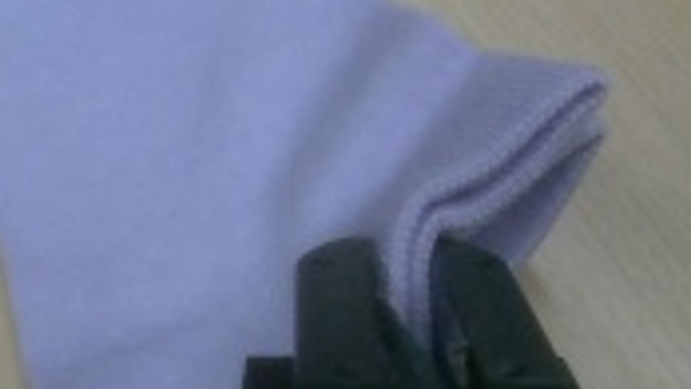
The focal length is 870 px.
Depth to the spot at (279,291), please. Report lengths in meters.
Estimated at 0.12 m.
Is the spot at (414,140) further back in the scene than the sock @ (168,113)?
No.
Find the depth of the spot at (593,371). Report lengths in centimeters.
I'd say 13 cm.
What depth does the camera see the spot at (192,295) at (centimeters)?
I'd say 13 cm.
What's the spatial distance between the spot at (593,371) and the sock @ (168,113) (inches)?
approx 3 in
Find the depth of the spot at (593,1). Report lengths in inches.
Its depth is about 7 in.
